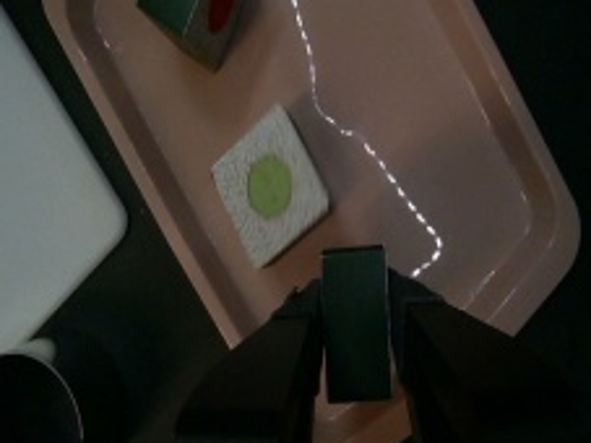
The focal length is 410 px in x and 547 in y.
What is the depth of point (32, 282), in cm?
18.1
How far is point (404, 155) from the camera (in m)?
0.18
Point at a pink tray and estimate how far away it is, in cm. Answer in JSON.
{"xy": [404, 58], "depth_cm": 17.8}
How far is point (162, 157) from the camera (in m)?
0.18
